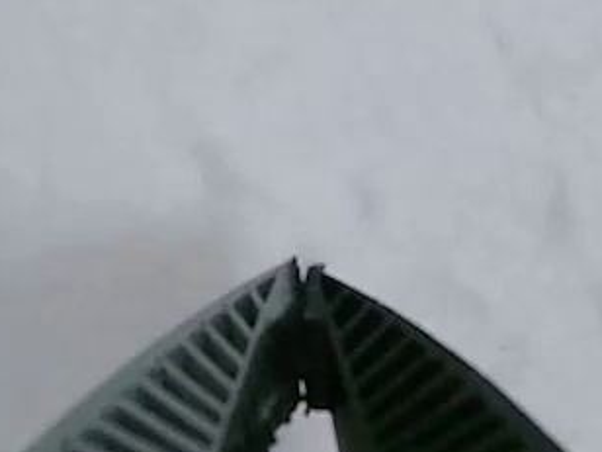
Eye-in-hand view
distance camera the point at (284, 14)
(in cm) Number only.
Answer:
13.3
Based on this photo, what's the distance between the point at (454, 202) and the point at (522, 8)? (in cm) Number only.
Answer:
3.1
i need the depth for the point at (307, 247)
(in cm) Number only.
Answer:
13.6
